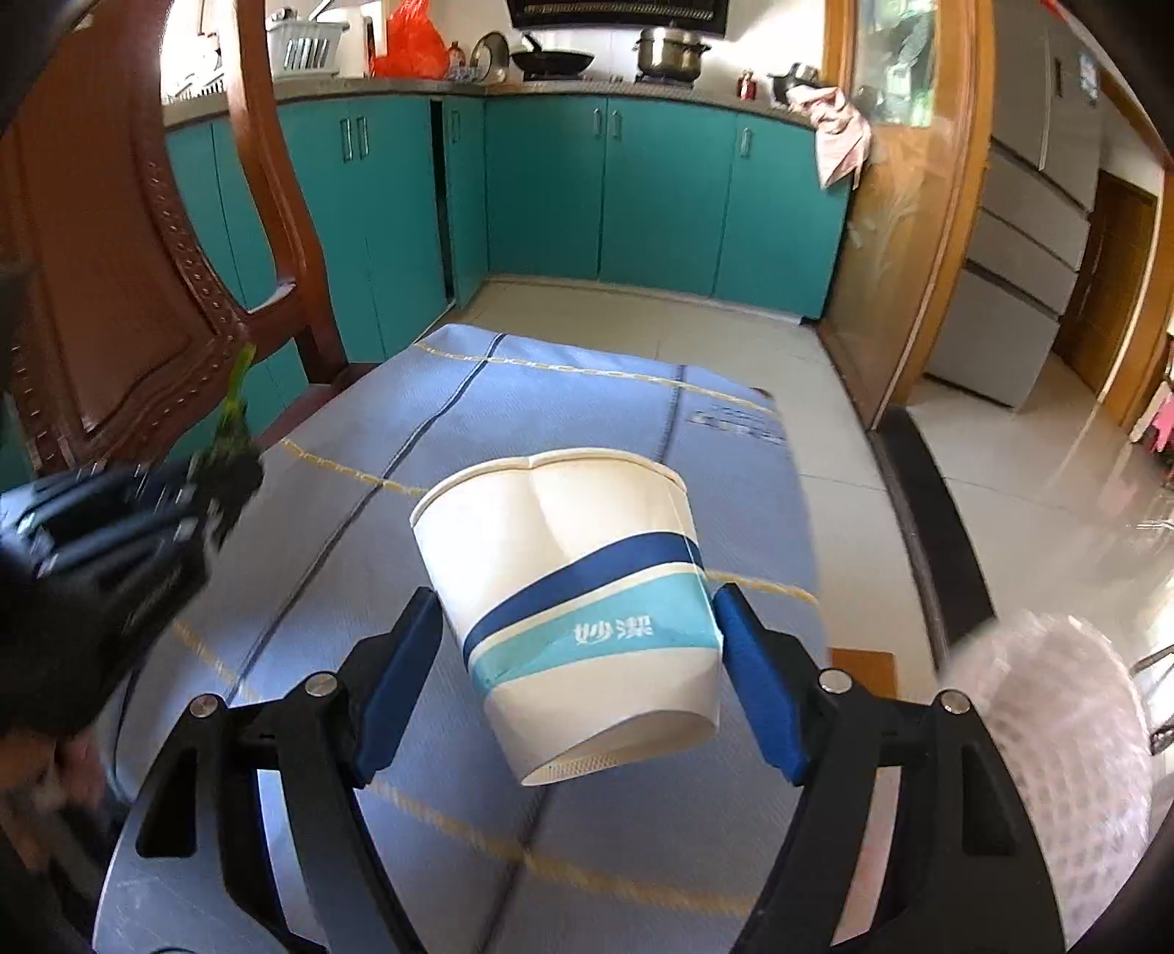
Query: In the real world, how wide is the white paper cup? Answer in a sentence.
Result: The white paper cup measures 2.6 in across.
